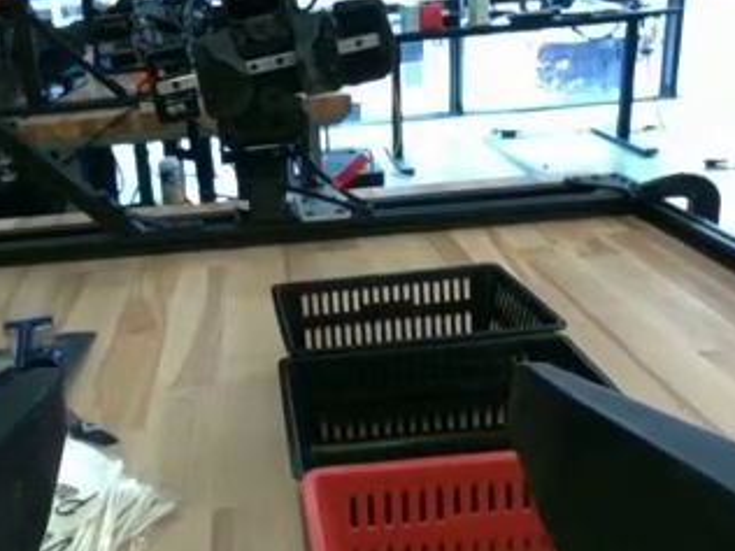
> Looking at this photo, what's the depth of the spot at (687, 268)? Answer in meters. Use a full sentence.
In this image, the depth of the spot at (687, 268) is roughly 0.67m.
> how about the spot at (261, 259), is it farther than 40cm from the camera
yes
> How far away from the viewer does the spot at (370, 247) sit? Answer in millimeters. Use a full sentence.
From the lens, the spot at (370, 247) is about 739mm away.
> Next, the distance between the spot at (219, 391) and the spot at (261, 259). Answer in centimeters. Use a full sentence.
The spot at (219, 391) and the spot at (261, 259) sit about 25cm from each other.
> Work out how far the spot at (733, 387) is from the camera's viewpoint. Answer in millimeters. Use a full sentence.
In camera coordinates, the spot at (733, 387) has a depth of 482mm.
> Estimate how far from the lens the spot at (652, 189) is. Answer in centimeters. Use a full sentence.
The range from the camera to the spot at (652, 189) is 79cm.
